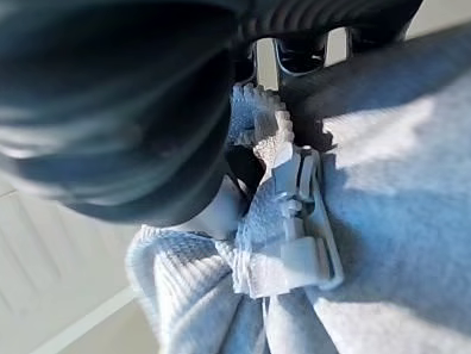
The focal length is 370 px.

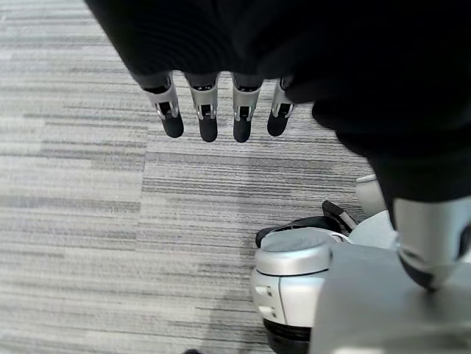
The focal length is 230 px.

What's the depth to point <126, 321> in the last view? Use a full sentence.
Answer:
Seen from the camera, point <126, 321> in the last view lies at a depth of 0.523 metres.
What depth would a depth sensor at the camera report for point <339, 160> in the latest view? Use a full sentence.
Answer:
Point <339, 160> in the latest view appears at a camera distance of 0.547 metres.
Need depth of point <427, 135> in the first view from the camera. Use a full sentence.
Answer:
Along the camera's viewing axis, point <427, 135> in the first view is 0.082 metres out.
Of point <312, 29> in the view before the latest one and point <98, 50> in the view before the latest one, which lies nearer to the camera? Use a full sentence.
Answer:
Between point <312, 29> in the view before the latest one and point <98, 50> in the view before the latest one, the lens is nearest to point <98, 50> in the view before the latest one.
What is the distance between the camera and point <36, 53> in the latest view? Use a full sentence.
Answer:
Point <36, 53> in the latest view sits 0.600 metres from the camera.
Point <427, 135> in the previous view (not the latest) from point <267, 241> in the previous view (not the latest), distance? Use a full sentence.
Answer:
Point <427, 135> in the previous view (not the latest) and point <267, 241> in the previous view (not the latest) are 0.045 metres apart.
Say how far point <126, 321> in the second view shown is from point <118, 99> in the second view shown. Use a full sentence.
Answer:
Taking depth into account, point <126, 321> in the second view shown and point <118, 99> in the second view shown are 0.527 metres apart.
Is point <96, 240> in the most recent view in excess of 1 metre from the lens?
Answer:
No.
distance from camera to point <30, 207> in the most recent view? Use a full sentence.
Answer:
The range from the camera to point <30, 207> in the most recent view is 0.562 metres.
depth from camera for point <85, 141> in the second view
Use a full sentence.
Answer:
Seen from the camera, point <85, 141> in the second view lies at a depth of 0.573 metres.
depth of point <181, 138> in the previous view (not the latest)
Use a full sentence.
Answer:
Along the camera's viewing axis, point <181, 138> in the previous view (not the latest) is 0.072 metres out.
